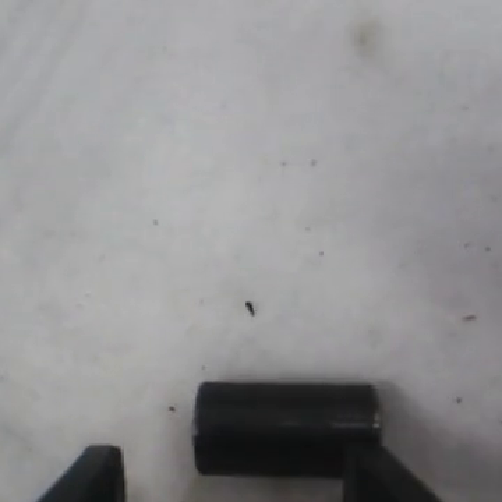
Q1. Tell me how wide the dark sleeve seen at (289, 426) is. I need it in cm.
A1. 1.7 centimetres

Q2. What would the dark sleeve seen at (289, 426) measure tip to tip? I need it in cm.
A2. 3.3 centimetres

